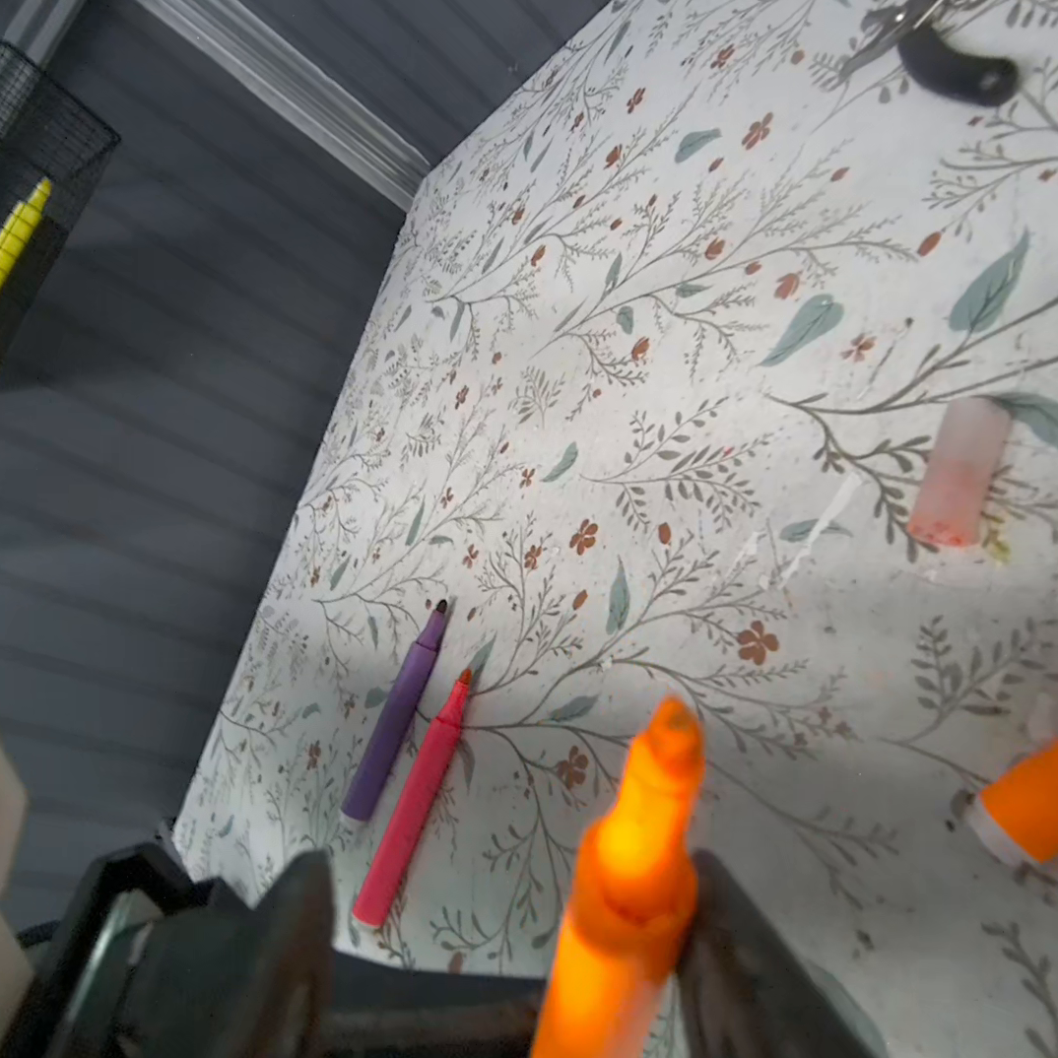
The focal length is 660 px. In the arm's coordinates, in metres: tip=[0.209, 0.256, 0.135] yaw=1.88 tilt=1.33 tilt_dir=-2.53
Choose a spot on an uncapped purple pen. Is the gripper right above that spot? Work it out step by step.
Uncapped purple pen: at (396, 717)
Going straight down, the gripper lands at: (901, 978)
Offset right in the image ≈ -0.217 m
Offset up in the image ≈ 0.135 m
Image right, in the arm's axes = (cos(yaw), sin(yaw)) = (cos(1.88), sin(1.88)) = (-0.304, 0.953)
Image up, in the arm's axes = (-sin(yaw), cos(yaw)) = (-0.953, -0.304)
Move = offset right * image right + offset up * image up = -0.217 * (-0.304, 0.953) + 0.135 * (-0.953, -0.304) = (-0.063, -0.248) m
Goal = tip + move = (0.209, 0.256) + (-0.063, -0.248) = (0.146, 0.008) m
Distance to move = sqrt((-0.063)^2 + (-0.248)^2) = 0.256 m
Lined up (within 0.02 m)? 0.256 >= 0.02, so no
